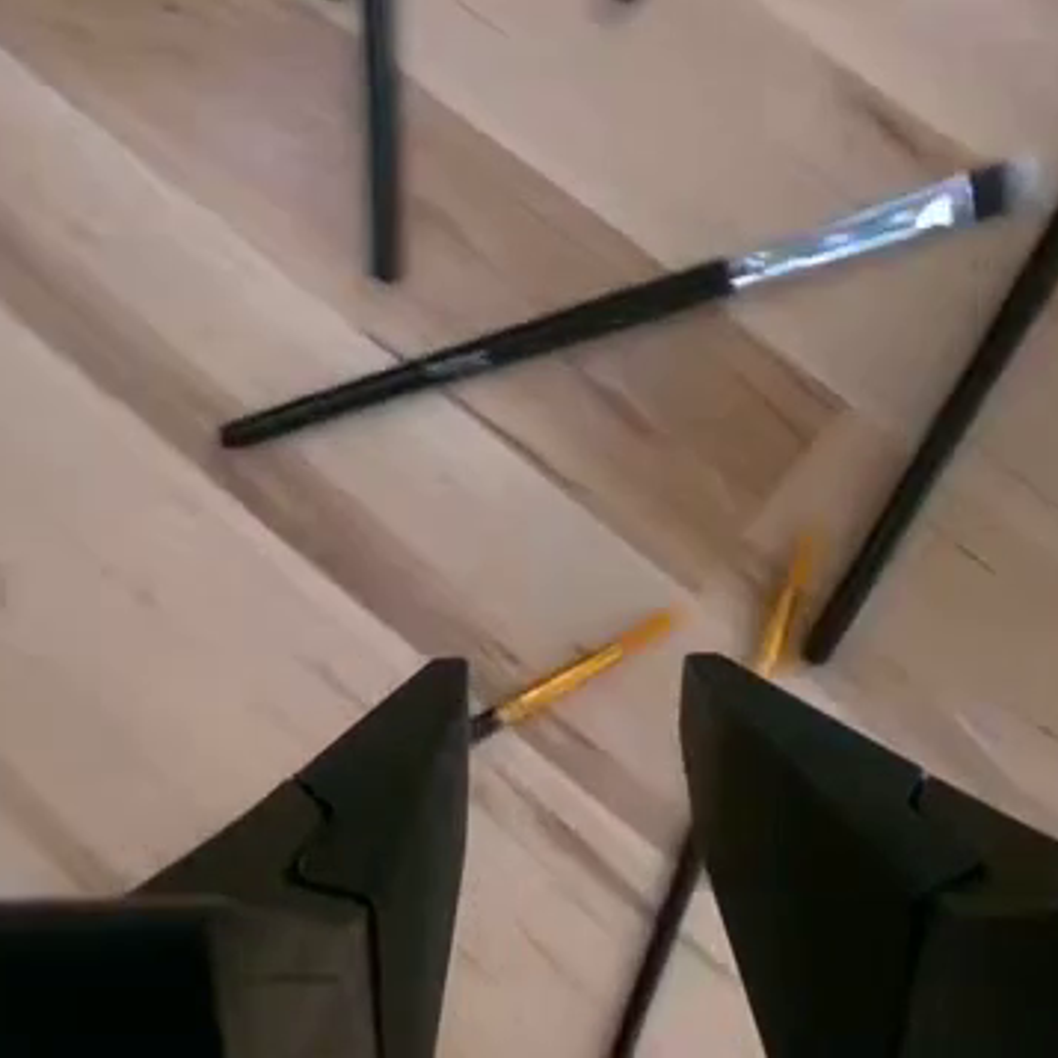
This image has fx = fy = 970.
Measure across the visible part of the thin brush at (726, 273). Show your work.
Actual size: about 15.3 cm
Edges: (220, 430), (1030, 180)
Size in pixels = sqrt((1030 - 220)^2 + (430 - 180)^2) = 848 px
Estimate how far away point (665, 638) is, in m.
0.180
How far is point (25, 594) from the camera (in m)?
0.213
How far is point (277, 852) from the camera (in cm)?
6.3
